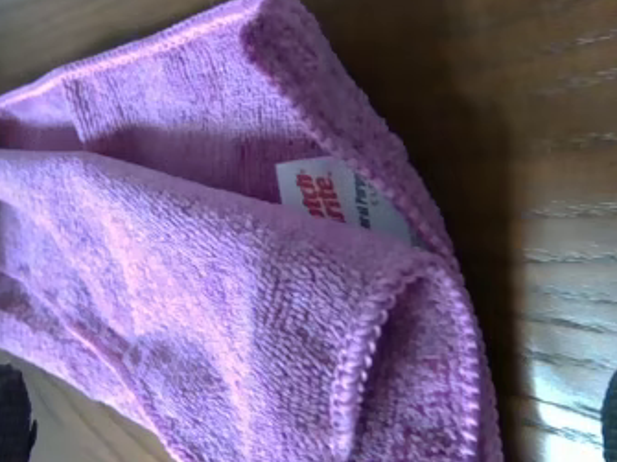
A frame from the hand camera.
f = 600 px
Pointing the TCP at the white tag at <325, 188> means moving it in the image up.
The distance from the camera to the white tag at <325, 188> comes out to 131 mm.
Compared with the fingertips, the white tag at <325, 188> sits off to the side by 3 mm right.
